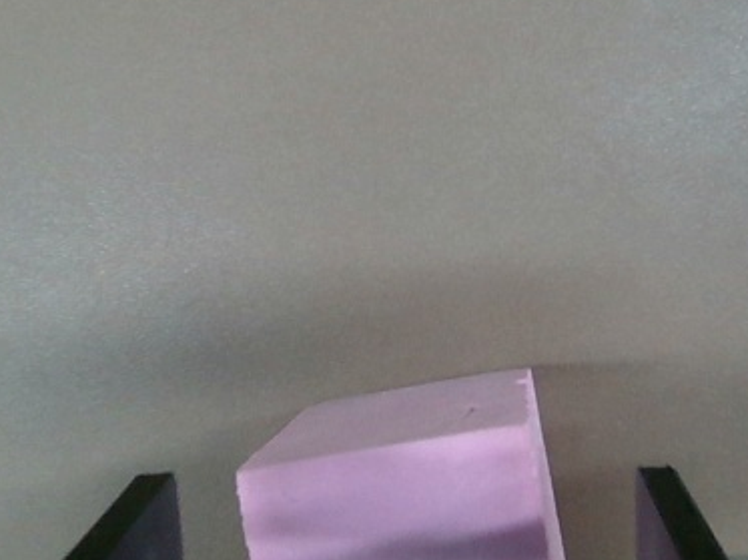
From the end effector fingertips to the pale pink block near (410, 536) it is 17 millimetres.
